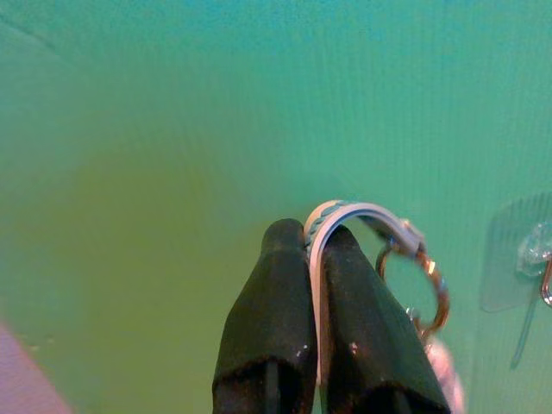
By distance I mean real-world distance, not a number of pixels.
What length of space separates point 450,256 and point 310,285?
0.078 metres

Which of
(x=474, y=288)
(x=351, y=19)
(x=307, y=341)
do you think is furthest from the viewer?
(x=474, y=288)

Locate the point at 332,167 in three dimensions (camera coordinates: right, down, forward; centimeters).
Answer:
(1.6, -1.2, 10.4)

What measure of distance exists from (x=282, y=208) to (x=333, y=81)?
39 millimetres

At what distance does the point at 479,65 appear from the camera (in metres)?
0.100

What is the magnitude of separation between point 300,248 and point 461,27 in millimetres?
75

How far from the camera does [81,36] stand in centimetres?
8.3

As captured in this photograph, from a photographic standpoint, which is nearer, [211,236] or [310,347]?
[310,347]

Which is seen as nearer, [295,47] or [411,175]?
[295,47]

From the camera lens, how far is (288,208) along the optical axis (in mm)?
105

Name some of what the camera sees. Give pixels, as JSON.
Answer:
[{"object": "key ring", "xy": [354, 211]}]

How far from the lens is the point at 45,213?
10.1cm

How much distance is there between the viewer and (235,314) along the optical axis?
0.066 meters

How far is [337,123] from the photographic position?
10.1cm

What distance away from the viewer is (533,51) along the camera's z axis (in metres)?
0.101

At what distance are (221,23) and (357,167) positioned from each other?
0.178ft

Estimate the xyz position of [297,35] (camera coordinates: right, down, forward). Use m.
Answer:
(0.004, -0.044, 0.090)

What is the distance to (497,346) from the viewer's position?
15.7cm
